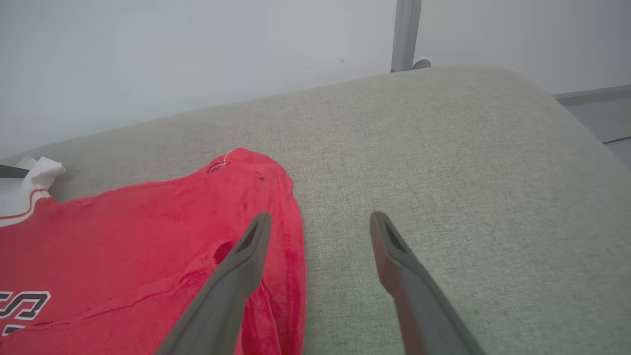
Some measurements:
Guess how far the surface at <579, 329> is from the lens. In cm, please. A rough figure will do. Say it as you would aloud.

Fourteen centimetres

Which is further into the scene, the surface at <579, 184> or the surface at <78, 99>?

The surface at <78, 99>

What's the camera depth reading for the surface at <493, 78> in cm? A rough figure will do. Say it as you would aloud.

Thirty-one centimetres

